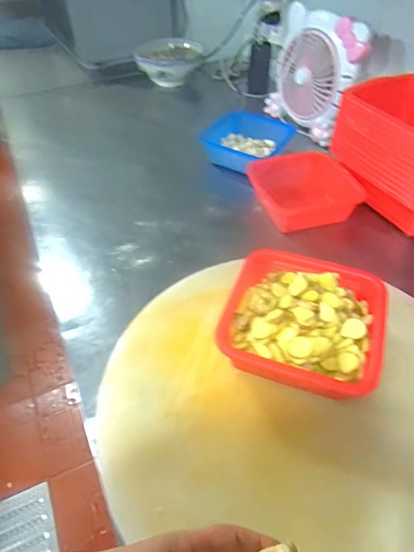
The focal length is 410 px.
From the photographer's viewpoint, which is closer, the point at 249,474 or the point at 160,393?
the point at 249,474

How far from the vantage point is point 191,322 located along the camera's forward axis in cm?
54.9

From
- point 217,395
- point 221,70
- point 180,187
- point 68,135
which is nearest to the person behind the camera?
point 217,395

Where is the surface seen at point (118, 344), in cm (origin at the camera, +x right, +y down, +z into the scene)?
(-11.5, 8.9, 53.0)

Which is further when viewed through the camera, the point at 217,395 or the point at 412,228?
the point at 412,228

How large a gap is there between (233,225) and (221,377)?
33.2cm

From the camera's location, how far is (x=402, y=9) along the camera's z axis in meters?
1.10

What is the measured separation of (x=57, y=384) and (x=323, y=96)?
1300 mm

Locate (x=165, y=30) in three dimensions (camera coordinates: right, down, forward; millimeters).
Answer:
(-155, -915, 1510)

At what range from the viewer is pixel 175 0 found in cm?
140.2

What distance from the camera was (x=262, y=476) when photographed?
0.41 metres

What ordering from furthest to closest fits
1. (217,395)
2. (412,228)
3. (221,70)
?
(221,70) → (412,228) → (217,395)

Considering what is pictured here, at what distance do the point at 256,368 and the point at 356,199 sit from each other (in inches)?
17.24

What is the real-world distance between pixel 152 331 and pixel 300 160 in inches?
18.73

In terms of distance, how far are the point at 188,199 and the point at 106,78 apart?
79.8 cm

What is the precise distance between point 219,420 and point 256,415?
4.3cm

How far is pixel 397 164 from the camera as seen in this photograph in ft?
2.33

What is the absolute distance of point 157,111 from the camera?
51.21 inches

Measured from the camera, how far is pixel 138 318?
1.823ft

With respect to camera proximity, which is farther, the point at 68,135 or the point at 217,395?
the point at 68,135

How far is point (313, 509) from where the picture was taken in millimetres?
383

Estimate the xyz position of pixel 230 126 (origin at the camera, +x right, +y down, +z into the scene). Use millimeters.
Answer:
(57, -364, 986)

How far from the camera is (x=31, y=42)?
155.9cm
